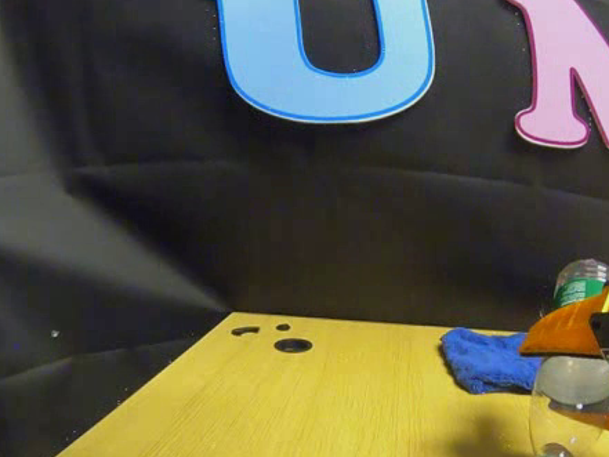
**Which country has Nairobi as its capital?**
Kenya

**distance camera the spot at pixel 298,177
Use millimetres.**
About 657mm from the camera.

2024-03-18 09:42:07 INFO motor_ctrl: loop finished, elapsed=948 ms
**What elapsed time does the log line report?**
948 ms

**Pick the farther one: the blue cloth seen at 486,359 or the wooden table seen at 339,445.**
The blue cloth.

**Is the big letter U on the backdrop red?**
No, it's blue.

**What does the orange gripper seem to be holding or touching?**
It seems to be a clear plastic bottle.

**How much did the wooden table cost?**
The photo can't tell me that.

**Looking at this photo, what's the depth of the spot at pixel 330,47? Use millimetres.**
Close to 603mm.

